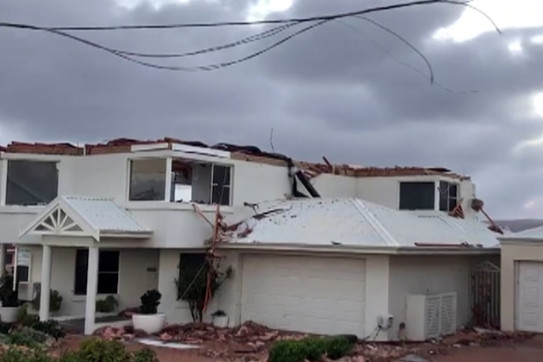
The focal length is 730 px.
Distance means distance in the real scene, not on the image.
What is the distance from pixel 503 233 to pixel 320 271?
968 cm

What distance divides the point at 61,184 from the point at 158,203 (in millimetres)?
4129

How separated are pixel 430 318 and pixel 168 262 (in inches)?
289

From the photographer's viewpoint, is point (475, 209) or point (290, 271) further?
point (475, 209)

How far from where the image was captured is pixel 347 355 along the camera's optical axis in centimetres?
1525

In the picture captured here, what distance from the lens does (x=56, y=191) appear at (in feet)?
74.2

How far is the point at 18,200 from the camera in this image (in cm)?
2278

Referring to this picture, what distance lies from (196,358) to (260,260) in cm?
505

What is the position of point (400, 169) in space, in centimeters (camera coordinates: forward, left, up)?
(2657, -468, 43)

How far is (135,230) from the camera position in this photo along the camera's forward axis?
19.7 metres

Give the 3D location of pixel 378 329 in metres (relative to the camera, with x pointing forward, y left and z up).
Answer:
(17.74, -2.61, -3.60)

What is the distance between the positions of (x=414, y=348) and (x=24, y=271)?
13.1 metres

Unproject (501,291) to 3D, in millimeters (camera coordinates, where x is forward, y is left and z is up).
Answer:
(20159, -6380, -3053)

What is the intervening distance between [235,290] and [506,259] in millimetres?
7547

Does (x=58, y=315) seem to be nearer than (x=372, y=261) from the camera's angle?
No

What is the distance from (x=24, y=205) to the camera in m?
22.7

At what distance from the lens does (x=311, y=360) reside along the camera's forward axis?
46.1 feet

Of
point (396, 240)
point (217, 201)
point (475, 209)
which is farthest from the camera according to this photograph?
point (475, 209)

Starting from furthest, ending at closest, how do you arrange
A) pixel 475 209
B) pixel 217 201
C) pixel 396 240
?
pixel 475 209
pixel 217 201
pixel 396 240

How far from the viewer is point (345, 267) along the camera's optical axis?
18632mm

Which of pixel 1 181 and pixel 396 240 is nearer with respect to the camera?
pixel 396 240

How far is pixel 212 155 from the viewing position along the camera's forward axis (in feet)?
69.6

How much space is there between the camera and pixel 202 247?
20.6m
